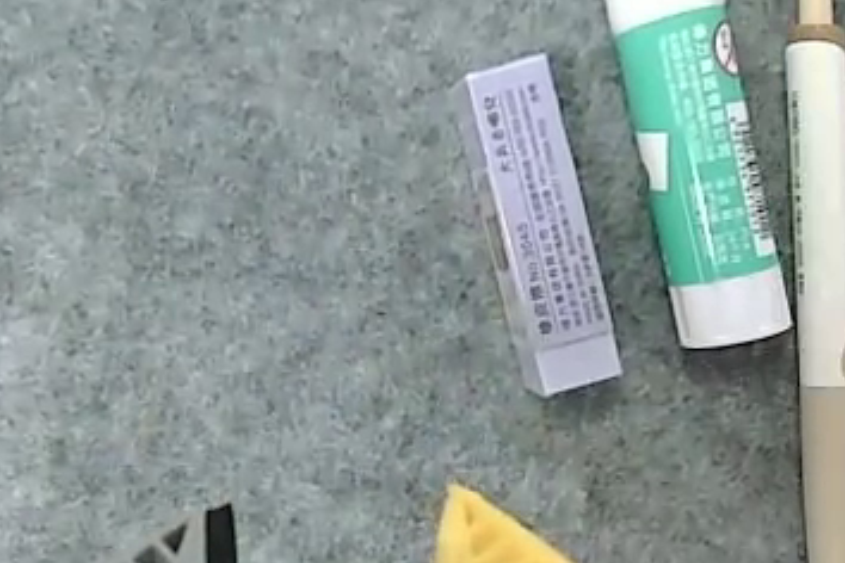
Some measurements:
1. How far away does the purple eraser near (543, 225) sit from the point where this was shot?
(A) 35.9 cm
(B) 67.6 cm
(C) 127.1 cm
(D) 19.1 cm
(D)
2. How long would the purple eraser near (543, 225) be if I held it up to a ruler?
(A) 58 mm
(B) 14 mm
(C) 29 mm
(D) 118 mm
(A)
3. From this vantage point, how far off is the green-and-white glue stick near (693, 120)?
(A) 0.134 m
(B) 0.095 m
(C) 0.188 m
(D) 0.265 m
(C)
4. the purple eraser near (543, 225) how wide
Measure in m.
0.017 m.
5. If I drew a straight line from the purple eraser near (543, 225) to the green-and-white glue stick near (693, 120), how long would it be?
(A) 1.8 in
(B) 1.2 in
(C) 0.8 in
(B)
